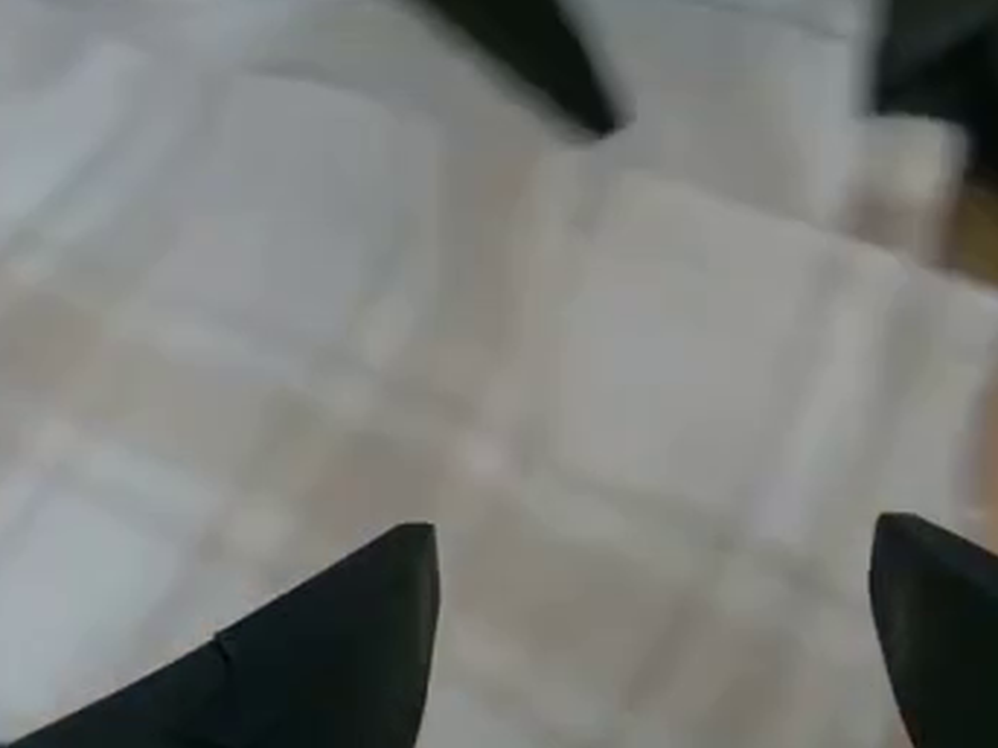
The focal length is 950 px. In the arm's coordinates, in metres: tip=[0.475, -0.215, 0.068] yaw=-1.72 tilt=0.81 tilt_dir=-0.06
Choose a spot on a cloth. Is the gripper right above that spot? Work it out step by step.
Cloth: at (219, 397)
Spot straight below the gripper: (671, 677)
Gap right in the image ~ -0.095 m
Gap up in the image ~ 0.061 m
Image right, in the arm's axes = (cos(yaw), sin(yaw)) = (cos(-1.72), sin(-1.72)) = (-0.149, -0.989)
Image up, in the arm's axes = (-sin(yaw), cos(yaw)) = (0.989, -0.149)
Move = gap right * image right + gap up * image up = -0.095 * (-0.149, -0.989) + 0.061 * (0.989, -0.149) = (0.074, 0.085) m
New position = tip + move = (0.475, -0.215) + (0.074, 0.085) = (0.549, -0.130) m
Length of the move = sqrt(0.074**2 + 0.085**2) = 0.113 m
Lined up (within 0.02 m)? 0.113 >= 0.02, so no
